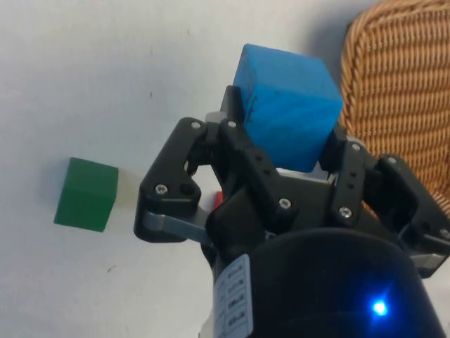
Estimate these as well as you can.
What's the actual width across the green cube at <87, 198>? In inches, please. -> 1.9 inches.
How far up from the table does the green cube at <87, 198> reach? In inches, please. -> 2.0 inches.
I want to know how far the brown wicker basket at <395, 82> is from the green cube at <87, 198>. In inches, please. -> 12.7 inches.
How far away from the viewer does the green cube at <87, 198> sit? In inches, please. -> 16.2 inches.
